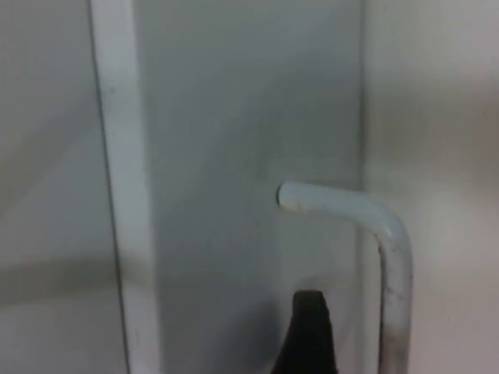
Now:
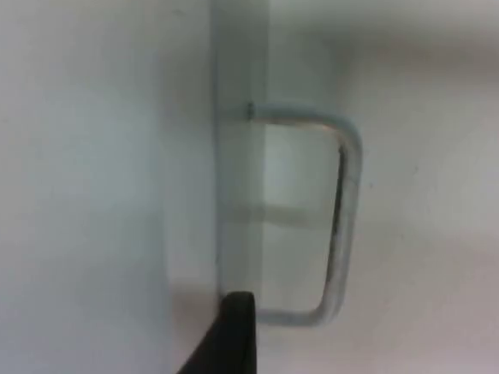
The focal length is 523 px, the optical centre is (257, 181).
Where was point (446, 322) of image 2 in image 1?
out of view
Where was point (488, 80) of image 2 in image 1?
out of view
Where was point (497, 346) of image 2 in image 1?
out of view
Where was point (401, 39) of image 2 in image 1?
out of view
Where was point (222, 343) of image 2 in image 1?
on the gripper
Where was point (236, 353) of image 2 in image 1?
on the gripper
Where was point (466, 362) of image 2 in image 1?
out of view
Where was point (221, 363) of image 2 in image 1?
on the gripper
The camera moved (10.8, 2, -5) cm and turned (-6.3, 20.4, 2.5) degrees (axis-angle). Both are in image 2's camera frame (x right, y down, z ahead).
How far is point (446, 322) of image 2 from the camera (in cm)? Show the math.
Match in image 1: out of view, so can't triangulate
Depth by eye ≈ 17.7 cm
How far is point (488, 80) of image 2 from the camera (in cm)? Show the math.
Match in image 1: out of view, so can't triangulate
Depth by eye ≈ 14.7 cm
